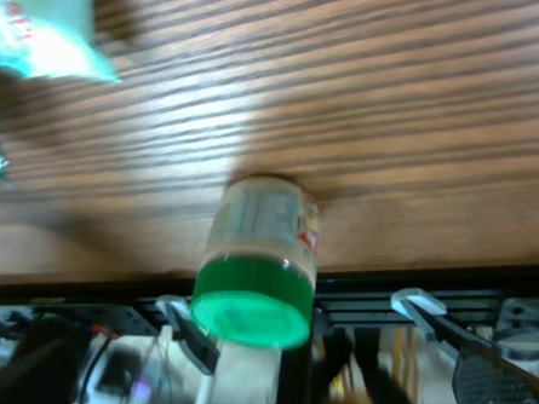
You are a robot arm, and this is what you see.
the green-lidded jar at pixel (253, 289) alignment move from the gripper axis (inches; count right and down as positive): [-0.2, 1.7]
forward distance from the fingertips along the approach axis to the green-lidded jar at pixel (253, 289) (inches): 3.5
